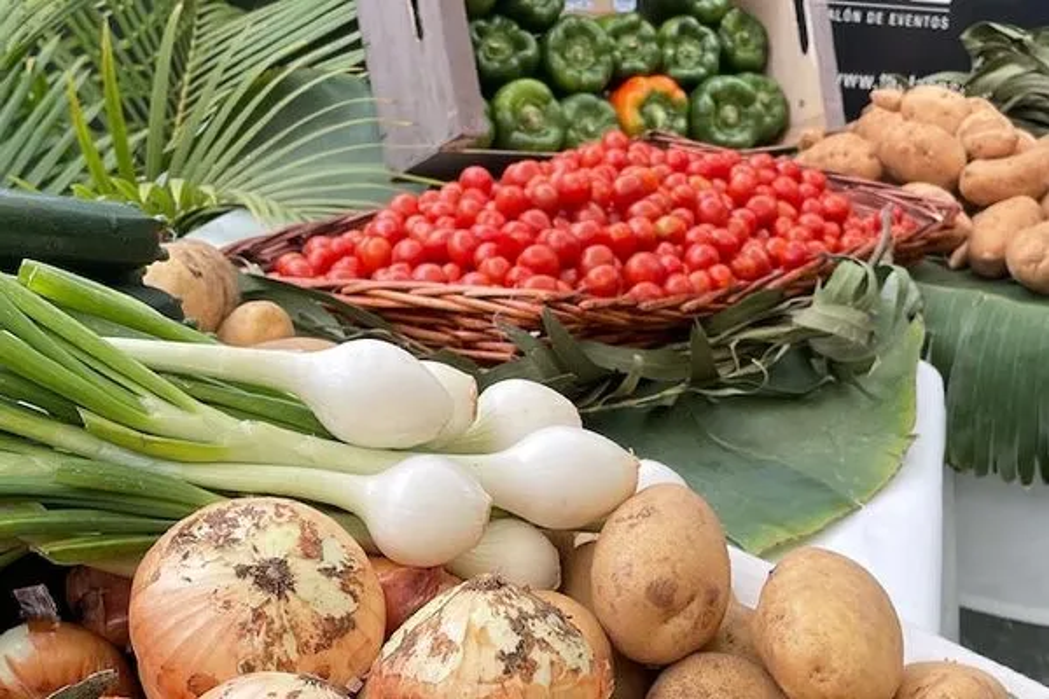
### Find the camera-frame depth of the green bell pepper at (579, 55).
About 202.4 centimeters.

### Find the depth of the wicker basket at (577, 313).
About 136.0 centimeters.

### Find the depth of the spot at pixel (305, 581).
About 85.4 centimeters.

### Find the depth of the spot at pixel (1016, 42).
About 219.8 centimeters.

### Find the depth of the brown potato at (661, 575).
About 91.3 centimeters.

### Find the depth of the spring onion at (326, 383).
About 94.4 centimeters.

